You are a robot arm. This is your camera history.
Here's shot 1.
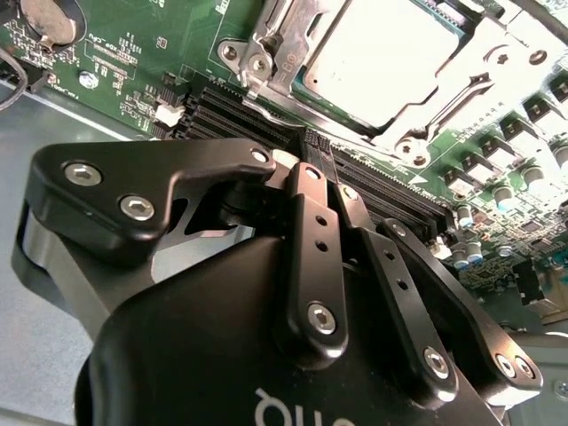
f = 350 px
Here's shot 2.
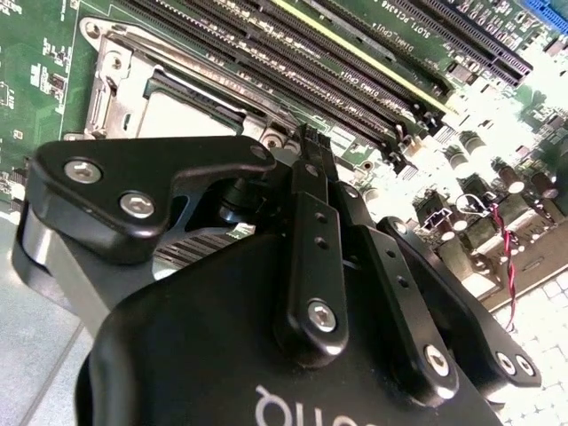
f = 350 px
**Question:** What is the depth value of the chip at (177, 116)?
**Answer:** 149 millimetres

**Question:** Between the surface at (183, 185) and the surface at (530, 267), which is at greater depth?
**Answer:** the surface at (530, 267)

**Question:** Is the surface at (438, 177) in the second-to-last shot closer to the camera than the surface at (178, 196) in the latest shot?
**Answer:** nope

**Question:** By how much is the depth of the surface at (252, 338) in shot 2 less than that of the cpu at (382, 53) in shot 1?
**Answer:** 55 millimetres

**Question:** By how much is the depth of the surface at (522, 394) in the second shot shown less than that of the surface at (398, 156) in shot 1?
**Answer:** 73 millimetres

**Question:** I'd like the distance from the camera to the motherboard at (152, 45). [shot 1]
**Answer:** 142 millimetres

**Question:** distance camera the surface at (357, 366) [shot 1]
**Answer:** 72 millimetres

